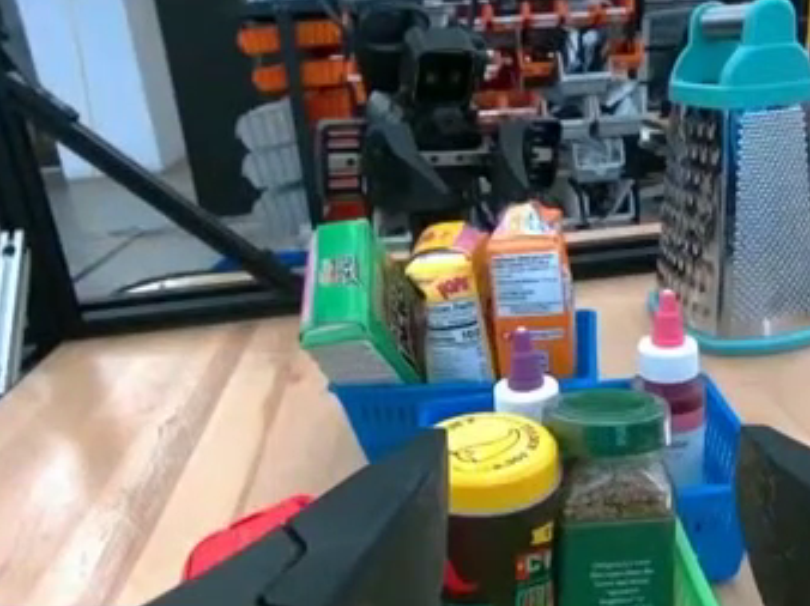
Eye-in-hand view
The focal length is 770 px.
**Question:** Are the gripper and the yellow-lidded jar at (502, 449) aligned to within 0.044 m? Format: JSON
**Answer:** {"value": false}

**Question:** how much further forward from the fingertips to the green cereal box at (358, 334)
Use m. Format: JSON
**Answer:** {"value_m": 0.267}

**Question:** For alignment with the basket at (379, 405), what lateral step should the arm take? Use m. Format: JSON Use signs: + is left.
**Answer:** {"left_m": 0.085}

**Question:** State the lateral offset of the green cereal box with respect to the gripper tips. Use m. Format: JSON Count left as positive.
**Answer:** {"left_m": 0.090}

**Question:** How far ahead, along the approach direction, is the basket at (379, 405) from the gripper fingers? Use m. Format: JSON
**Answer:** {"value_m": 0.284}

